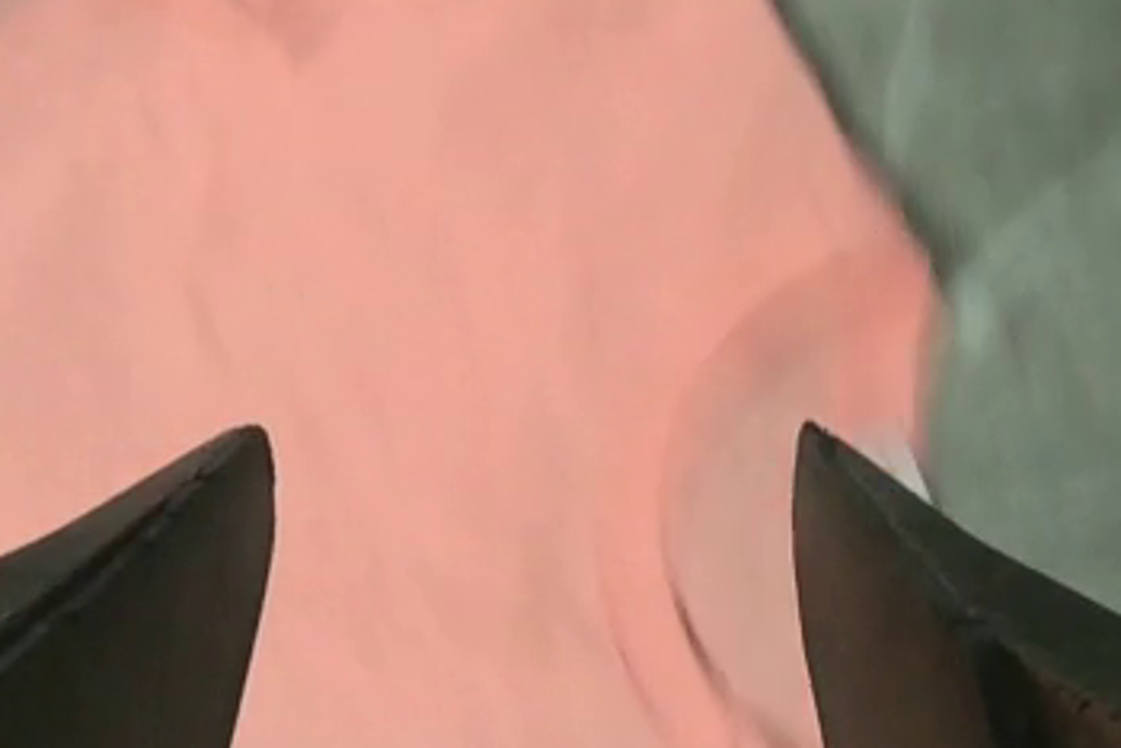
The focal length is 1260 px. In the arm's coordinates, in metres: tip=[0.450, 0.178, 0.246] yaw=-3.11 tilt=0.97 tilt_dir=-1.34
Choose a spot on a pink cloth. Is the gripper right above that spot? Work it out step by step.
Pink cloth: pixel (400, 135)
Spot straight below the gripper: (782, 423)
Error right in the picture: about -0.120 m
Error up in the picture: about 0.091 m
Picture right, in the arm's axes = (cos(yaw), sin(yaw)) = (cos(-3.11), sin(-3.11)) = (-1.000, -0.032)
Picture up, in the arm's axes = (-sin(yaw), cos(yaw)) = (0.032, -1.000)
Move = error right * picture right + error up * picture up = -0.120 * (-1.000, -0.032) + 0.091 * (0.032, -1.000) = (0.123, -0.087) m
New position = tip + move = (0.450, 0.178) + (0.123, -0.087) = (0.573, 0.091) m
Length of the move = sqrt(0.123^2 + (-0.087)^2) = 0.151 m
Lined up (within 0.02 m)? 0.151 >= 0.02, so no
